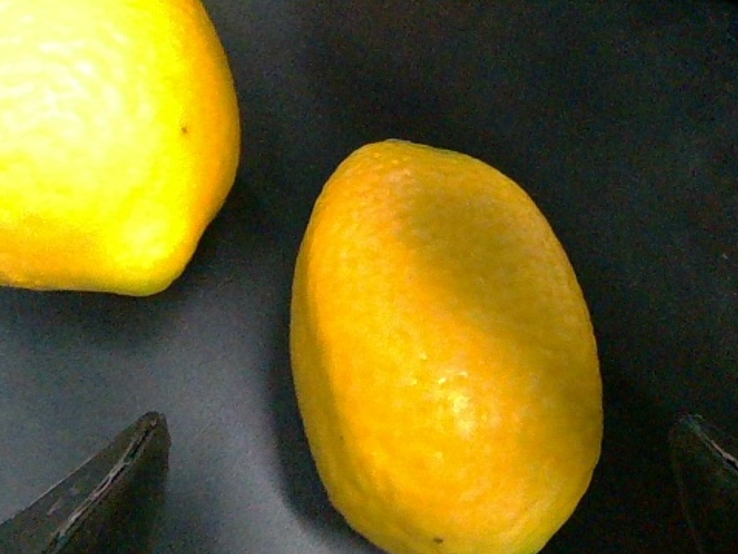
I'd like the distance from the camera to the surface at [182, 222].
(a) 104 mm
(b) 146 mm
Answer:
(a) 104 mm
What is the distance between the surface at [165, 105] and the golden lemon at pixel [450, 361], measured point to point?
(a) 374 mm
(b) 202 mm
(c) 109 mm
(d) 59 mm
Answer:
(d) 59 mm
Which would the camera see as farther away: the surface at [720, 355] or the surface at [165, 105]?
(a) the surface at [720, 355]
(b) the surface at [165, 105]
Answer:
(a) the surface at [720, 355]
